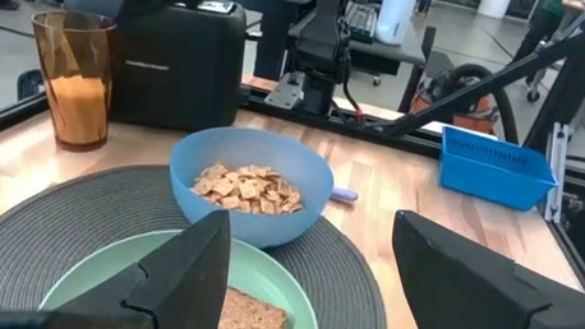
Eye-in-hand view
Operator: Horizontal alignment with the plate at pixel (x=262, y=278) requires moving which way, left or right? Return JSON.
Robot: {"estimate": "left"}
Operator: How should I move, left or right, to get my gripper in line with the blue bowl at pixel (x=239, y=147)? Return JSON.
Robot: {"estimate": "left"}
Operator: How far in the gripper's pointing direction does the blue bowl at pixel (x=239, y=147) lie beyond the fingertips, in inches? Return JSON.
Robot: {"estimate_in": 15.2}
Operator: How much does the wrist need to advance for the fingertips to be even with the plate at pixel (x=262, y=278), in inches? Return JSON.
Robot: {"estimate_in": 8.1}
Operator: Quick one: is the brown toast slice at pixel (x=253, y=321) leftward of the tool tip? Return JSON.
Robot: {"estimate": true}
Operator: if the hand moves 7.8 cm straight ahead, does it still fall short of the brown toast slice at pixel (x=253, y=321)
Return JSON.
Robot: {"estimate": true}
